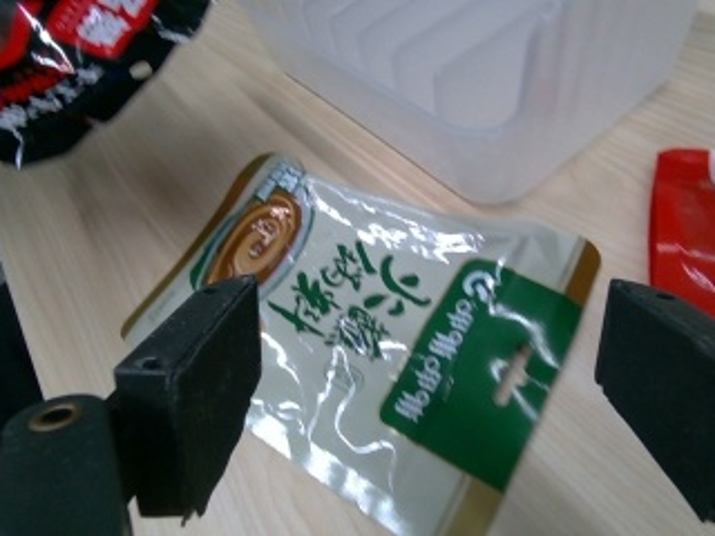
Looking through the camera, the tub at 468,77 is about 21 centimetres away.
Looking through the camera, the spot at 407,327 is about 19 centimetres away.
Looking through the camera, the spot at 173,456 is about 7 centimetres away.
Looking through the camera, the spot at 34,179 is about 33 centimetres away.
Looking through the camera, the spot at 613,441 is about 15 centimetres away.
